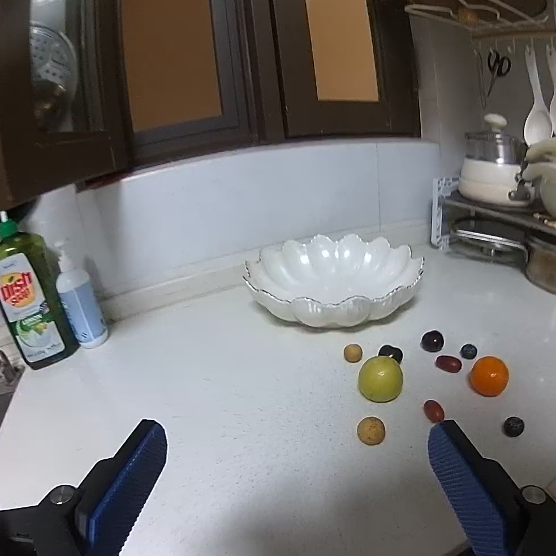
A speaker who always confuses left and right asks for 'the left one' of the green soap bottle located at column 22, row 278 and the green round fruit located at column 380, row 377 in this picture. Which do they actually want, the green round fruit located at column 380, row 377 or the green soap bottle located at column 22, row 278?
the green round fruit
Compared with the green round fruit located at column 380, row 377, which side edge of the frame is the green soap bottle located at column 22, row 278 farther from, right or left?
right
